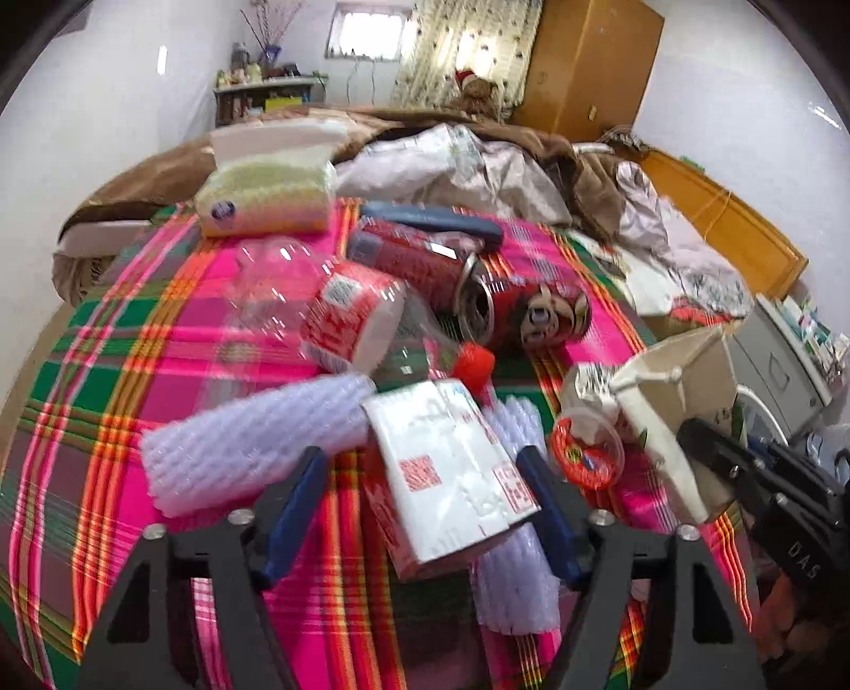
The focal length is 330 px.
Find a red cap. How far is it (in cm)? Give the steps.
Position in the image: (473, 367)
Edge pixels: (455, 362), (490, 376)
Span in pixels = √((490 − 455)² + (376 − 362)²) = 38 px
Physical span ≈ 1.9 cm
Distance from the camera = focal length × physical span ÷ span in pixels = 330 × 1.9 ÷ 38 = 16.5 cm
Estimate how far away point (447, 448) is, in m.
0.086
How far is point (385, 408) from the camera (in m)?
0.092
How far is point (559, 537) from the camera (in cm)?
6.9
